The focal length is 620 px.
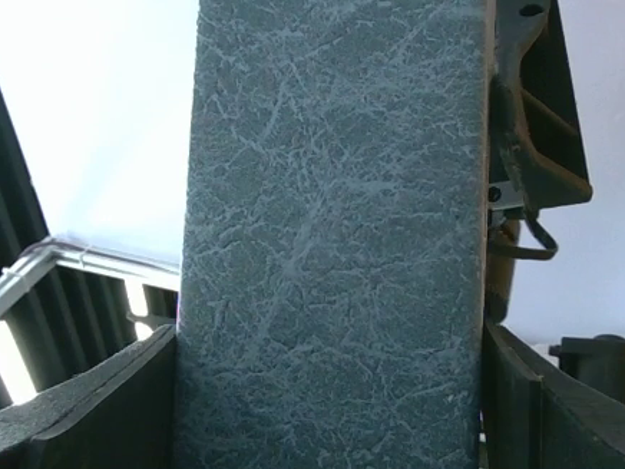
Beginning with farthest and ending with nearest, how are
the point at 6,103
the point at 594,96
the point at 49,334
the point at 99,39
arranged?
1. the point at 49,334
2. the point at 6,103
3. the point at 99,39
4. the point at 594,96

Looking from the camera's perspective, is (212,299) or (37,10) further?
(37,10)

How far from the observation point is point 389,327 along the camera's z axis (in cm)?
12.4

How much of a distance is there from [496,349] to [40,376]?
334.8cm

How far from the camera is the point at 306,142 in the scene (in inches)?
5.18

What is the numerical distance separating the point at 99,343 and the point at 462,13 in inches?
141.38

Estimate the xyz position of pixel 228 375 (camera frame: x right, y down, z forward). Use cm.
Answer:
(-1.7, 3.0, 13.0)

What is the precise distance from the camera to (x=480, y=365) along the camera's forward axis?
5.27 inches

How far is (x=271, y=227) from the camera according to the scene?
0.431 feet

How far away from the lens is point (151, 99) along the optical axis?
83.4 cm

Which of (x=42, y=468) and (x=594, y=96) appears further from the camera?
(x=594, y=96)

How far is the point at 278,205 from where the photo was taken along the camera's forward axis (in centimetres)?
13.2

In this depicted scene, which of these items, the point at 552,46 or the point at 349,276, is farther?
the point at 552,46

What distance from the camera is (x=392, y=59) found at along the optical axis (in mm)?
130

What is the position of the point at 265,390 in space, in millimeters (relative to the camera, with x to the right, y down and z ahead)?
(-9, 33, 128)

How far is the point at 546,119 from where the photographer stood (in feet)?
0.645

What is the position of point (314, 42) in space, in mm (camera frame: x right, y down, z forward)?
(1, -41, 134)

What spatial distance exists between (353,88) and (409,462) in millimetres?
78

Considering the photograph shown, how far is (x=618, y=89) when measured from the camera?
62.9 cm

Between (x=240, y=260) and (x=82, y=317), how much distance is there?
342.9cm

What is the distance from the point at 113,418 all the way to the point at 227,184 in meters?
0.054

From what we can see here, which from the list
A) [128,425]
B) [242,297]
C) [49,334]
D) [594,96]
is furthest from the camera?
[49,334]

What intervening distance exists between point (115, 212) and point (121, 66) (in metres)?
0.253
